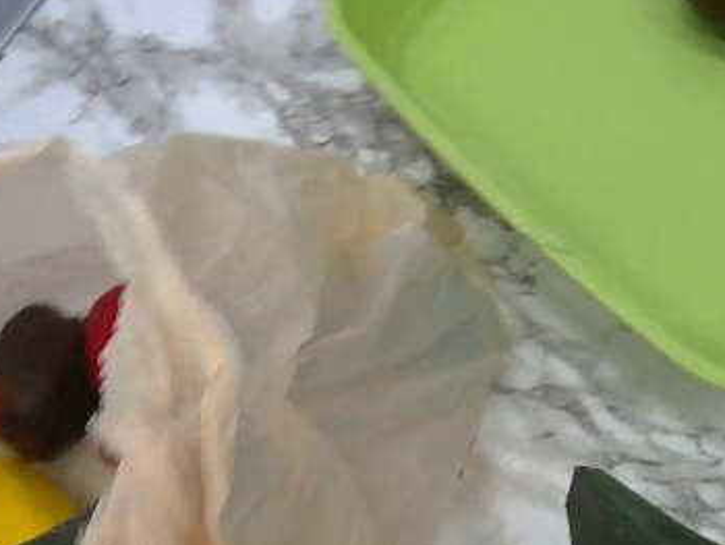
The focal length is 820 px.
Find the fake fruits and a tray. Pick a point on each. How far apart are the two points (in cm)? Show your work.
Fake fruits: pixel (34, 380), depth ~ 42.6 cm
Tray: pixel (628, 191), depth ~ 44.9 cm
Offset in the image plane ~ 33.5 cm
Depth offset = 44.9 - 42.6 = 2.3 cm
Distance = sqrt(offset in the image plane**2 + depth offset**2) = sqrt(33.5**2 + 2.3**2) = 33.6 cm
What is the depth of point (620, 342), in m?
0.43
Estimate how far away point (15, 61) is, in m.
0.58
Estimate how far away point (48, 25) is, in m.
0.58
